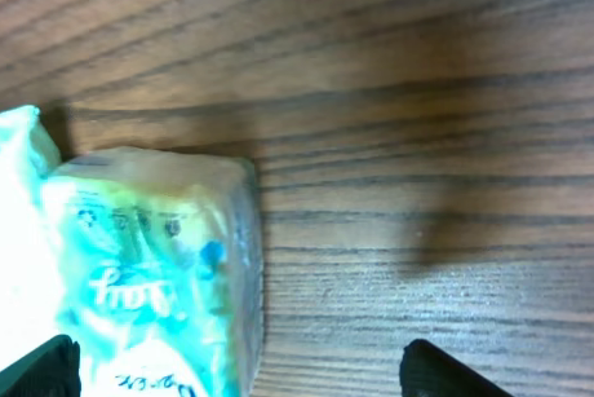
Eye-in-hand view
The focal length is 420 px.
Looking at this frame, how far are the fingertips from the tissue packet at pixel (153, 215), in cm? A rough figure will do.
4 cm
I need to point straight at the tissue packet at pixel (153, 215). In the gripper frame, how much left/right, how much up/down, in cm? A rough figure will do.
left: 2 cm and up: 3 cm
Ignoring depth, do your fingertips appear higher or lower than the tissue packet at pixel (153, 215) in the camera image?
lower
